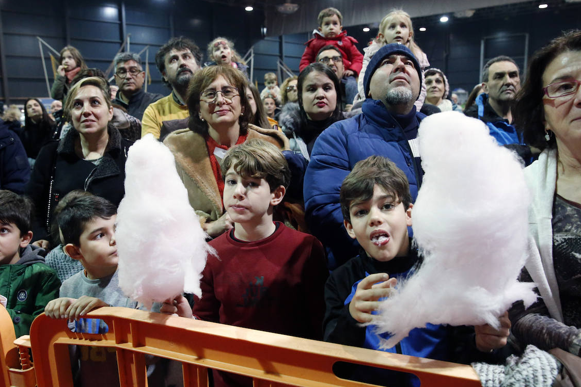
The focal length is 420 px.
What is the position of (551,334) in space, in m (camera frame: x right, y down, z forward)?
(0.62, 0.34, 1.04)

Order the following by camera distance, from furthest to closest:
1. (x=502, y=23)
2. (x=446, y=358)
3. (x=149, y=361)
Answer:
(x=502, y=23) > (x=149, y=361) > (x=446, y=358)

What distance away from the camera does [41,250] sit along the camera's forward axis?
6.41ft

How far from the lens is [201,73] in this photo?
6.85ft

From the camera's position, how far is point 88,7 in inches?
551

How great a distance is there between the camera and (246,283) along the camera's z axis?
153cm

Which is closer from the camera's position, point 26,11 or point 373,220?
point 373,220

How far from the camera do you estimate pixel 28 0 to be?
41.1ft

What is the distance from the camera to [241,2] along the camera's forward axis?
17860 millimetres

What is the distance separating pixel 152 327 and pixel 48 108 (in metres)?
9.15

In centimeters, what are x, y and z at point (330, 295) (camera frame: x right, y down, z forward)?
(12, 31, 131)

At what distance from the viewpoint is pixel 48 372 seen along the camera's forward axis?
4.33 feet

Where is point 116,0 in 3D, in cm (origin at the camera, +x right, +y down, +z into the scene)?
(-617, -685, 1468)

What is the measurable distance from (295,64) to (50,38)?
10484 mm

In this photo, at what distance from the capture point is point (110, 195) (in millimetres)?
2114

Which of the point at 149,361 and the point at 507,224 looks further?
the point at 149,361

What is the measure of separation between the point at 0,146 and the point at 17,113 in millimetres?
4357

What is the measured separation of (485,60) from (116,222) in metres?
19.6

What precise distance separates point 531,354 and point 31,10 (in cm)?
1567

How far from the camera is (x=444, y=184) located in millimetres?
853

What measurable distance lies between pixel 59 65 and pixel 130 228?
345 cm

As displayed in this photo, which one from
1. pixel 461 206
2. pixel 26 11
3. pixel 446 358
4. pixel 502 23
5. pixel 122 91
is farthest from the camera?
pixel 502 23

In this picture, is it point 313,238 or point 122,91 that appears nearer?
point 313,238
